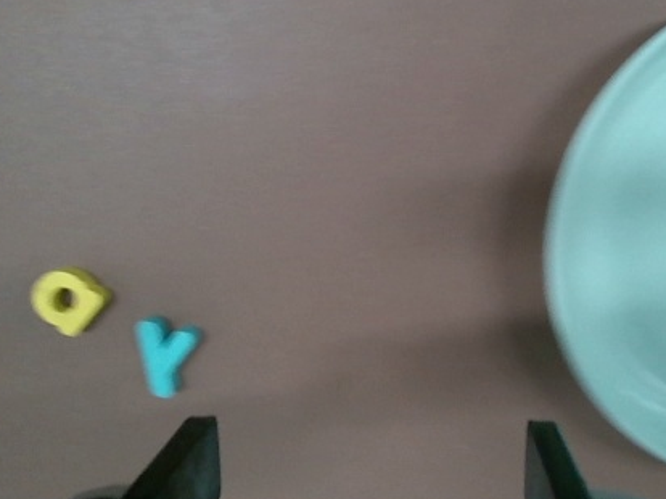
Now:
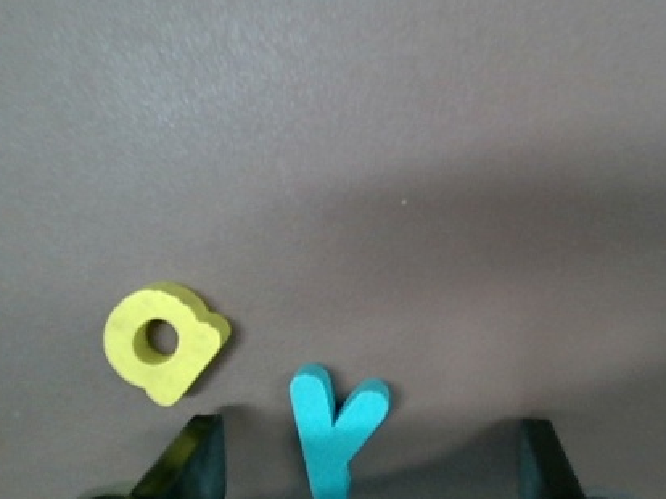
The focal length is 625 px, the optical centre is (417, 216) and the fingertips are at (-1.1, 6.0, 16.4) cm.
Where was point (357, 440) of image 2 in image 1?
[174, 358]
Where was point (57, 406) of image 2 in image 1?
[6, 334]
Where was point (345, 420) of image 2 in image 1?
[168, 347]
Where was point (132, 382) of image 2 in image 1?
[50, 322]
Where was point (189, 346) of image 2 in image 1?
[83, 304]
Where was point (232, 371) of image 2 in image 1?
[110, 318]
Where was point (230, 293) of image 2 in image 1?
[110, 275]
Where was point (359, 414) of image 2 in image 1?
[176, 344]
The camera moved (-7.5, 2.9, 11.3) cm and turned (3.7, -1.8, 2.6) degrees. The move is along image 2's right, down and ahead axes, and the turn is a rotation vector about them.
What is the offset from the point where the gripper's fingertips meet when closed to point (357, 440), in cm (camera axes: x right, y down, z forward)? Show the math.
Same point in image 1: (174, 358)
Lens distortion: small
Corrected for the turn = (174, 358) rotated by (-3.7, 1.8, -2.6) degrees = (200, 410)
Disparity in x = 200 - 357 = -157 px
Pixels from centre = 200 - 417 = -217 px
Depth = (focal length * move right - pixels from centre * move ahead) / disparity = (625 * (-7.5) - (-217) * 11.3) / (-157) = (-4687.5 - (-2452.1)) / (-157) = -2235.4 / (-157) = 14.2 cm
Right of the camera = (x - centre x) * depth / focal length = (357 - 417) * 14.2 / 625 = -1.4 cm
Down from the camera = (y - centre y) * depth / focal length = (440 - 216) * 14.2 / 625 = 5.1 cm
Offset = (right, down, depth) - fingertips = (-1.4, 5.1, 14.2) - (-1.1, 6.0, 16.4) = (-0.3, -0.9, -2.2) cm
Between the fingers? maybe
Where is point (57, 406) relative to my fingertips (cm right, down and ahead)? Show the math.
Same point in image 1: (6, 334)
Lens distortion: small
Corrected for the turn = (6, 334) rotated by (-3.7, 1.8, -2.6) degrees = (34, 392)
Disparity in x = 34 - 57 = -23 px
Pixels from centre = 34 - 417 = -383 px
Depth = (focal length * move right - pixels from centre * move ahead) / disparity = (625 * (-7.5) - (-383) * 11.3) / (-23) = (-4687.5 - (-4327.9)) / (-23) = -359.6 / (-23) = 15.6 cm
Right of the camera ~ -9.1 cm
Down from the camera ~ 4.8 cm
Offset = (right, down, depth) - fingertips = (-9.1, 4.8, 15.6) - (-1.1, 6.0, 16.4) = (-8.0, -1.2, -0.8) cm
Between the fingers? no
